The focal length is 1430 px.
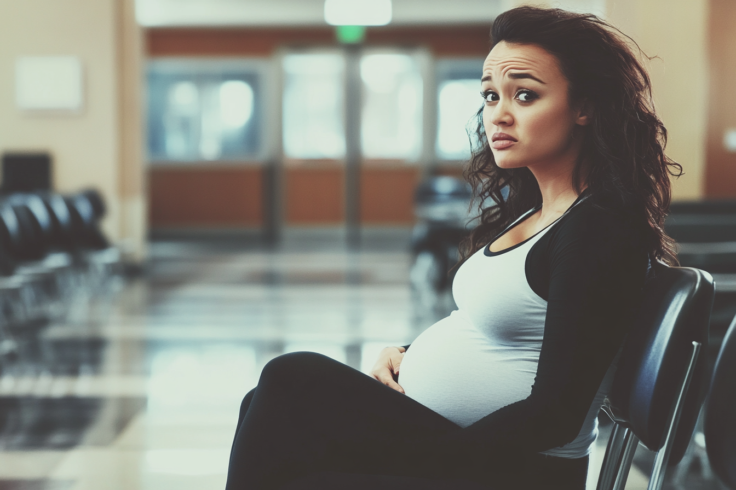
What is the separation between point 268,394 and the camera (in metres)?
2.29

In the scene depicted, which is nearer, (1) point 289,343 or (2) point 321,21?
(1) point 289,343

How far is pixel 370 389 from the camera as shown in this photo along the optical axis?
2.29 m

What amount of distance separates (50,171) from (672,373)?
1259cm

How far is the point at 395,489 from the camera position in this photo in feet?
6.88

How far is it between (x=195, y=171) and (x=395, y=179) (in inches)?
126

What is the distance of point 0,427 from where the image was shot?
555cm

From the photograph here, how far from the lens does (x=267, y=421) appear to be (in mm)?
2240

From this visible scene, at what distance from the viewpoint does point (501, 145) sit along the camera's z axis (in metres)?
2.33

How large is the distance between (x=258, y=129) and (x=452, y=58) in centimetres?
331

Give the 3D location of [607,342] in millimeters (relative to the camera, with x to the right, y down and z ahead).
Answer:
(334, 136, 1996)

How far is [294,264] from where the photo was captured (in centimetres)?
1659

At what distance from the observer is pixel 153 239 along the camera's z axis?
2269 centimetres

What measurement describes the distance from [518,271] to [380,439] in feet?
1.11

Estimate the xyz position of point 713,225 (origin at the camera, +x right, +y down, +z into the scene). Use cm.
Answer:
(154, -9, 636)

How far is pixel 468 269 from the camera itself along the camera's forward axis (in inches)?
96.5

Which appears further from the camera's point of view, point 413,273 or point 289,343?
point 413,273

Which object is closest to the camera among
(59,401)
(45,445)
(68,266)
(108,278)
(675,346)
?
(675,346)

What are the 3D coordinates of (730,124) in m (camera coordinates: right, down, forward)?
(2.13, -0.71, 8.38)

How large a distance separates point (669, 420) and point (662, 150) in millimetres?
473

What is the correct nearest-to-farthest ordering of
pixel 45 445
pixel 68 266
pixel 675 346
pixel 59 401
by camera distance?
pixel 675 346 → pixel 45 445 → pixel 59 401 → pixel 68 266

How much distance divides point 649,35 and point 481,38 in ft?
46.7
